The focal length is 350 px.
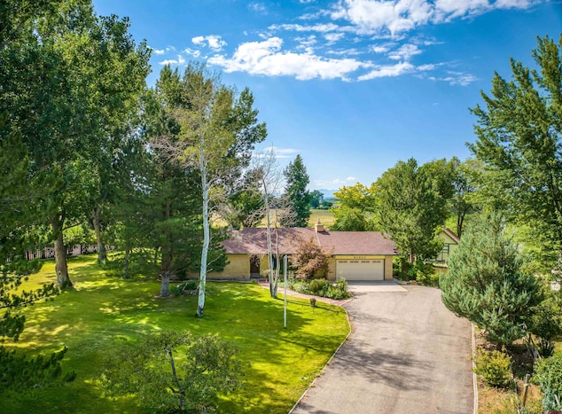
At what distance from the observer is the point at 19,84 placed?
58.7ft

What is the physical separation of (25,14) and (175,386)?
17392 millimetres

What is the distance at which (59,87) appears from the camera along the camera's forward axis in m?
19.2

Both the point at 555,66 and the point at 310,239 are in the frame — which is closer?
the point at 555,66

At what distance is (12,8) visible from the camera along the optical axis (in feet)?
50.6

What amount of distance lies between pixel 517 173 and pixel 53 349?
85.0ft

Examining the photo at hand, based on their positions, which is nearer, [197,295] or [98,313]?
[98,313]

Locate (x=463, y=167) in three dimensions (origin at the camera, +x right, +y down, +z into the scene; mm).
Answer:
(25337, -5550, 48156)

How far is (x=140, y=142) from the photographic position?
23.0 m

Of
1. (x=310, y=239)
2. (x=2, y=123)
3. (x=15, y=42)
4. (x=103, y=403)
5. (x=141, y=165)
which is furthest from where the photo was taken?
(x=310, y=239)

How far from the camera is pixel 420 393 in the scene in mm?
13031

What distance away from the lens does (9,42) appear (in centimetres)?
1542

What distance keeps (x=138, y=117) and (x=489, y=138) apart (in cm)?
2320

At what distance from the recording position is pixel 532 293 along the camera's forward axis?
50.8 ft

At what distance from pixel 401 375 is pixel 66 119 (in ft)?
69.6

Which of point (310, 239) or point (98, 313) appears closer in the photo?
point (98, 313)

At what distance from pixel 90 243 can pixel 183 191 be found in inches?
968

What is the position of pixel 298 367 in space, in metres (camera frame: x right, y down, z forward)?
(0.74, 6.92, 14.92)

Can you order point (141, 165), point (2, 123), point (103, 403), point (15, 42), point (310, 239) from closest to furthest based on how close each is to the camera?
point (2, 123) → point (103, 403) → point (15, 42) → point (141, 165) → point (310, 239)

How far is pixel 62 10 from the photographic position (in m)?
23.1

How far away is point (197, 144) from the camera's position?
21.2 meters

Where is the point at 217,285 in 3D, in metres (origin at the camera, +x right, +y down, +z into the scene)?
(-5.53, 6.80, 30.13)

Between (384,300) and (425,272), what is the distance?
347 inches
